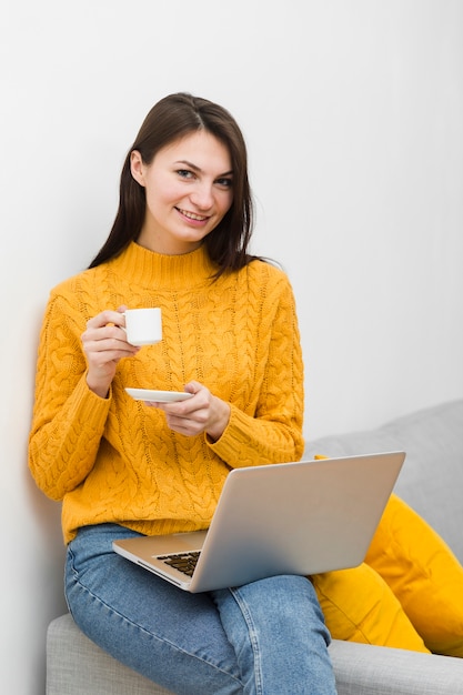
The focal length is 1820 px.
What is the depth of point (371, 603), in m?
3.06
